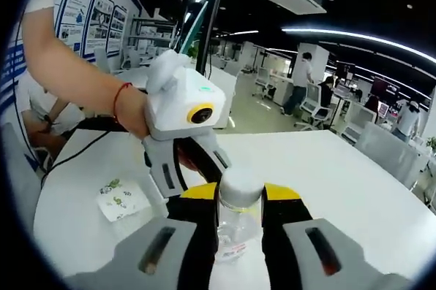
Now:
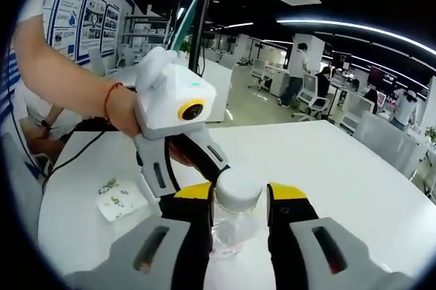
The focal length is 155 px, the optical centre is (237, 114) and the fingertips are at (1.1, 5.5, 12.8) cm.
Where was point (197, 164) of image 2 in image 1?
[201, 169]
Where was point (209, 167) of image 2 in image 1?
[213, 173]
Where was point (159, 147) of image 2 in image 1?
[168, 148]
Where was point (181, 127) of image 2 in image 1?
[190, 130]
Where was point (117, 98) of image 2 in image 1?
[127, 98]
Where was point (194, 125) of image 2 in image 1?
[202, 129]
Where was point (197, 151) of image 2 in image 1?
[202, 156]
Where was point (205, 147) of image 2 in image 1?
[211, 153]
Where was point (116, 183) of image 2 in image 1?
[119, 183]
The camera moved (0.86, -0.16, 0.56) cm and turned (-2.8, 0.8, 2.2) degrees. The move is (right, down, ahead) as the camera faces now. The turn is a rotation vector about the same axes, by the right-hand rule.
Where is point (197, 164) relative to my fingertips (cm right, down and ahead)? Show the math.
Match in image 1: (201, 169)
Lens distortion: small
Corrected for the turn = (201, 169) rotated by (2.8, -0.8, -2.2) degrees = (201, 162)
Disparity in x = 201 - 197 = 4 px, too small to triangulate
Estimated depth ≈ 19.0 cm
Right of the camera ≈ -5.3 cm
Down from the camera ≈ 6.6 cm
From the fingertips = (right, down, depth) - fingertips = (-5.3, 6.6, 19.0) - (1.1, 5.5, 12.8) = (-6.4, 1.1, 6.2) cm
Between the fingers? no
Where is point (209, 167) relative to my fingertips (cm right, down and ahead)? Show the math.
Match in image 1: (213, 173)
Lens distortion: small
Corrected for the turn = (213, 173) rotated by (2.8, -0.8, -2.2) degrees = (213, 165)
Disparity in x = 213 - 209 = 4 px, too small to triangulate
Estimated depth ≈ 18.3 cm
Right of the camera ≈ -3.5 cm
Down from the camera ≈ 6.6 cm
From the fingertips = (right, down, depth) - fingertips = (-3.5, 6.6, 18.3) - (1.1, 5.5, 12.8) = (-4.6, 1.1, 5.5) cm
Between the fingers? no
